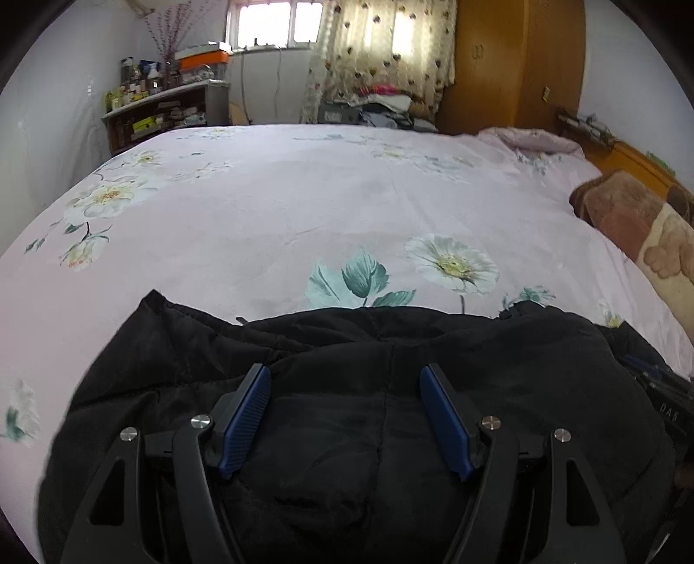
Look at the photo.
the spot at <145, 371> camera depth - 0.114m.
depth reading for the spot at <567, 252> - 0.322m.
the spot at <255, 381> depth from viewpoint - 0.105m.
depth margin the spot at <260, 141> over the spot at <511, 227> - 0.194m.
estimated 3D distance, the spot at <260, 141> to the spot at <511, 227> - 0.564m.
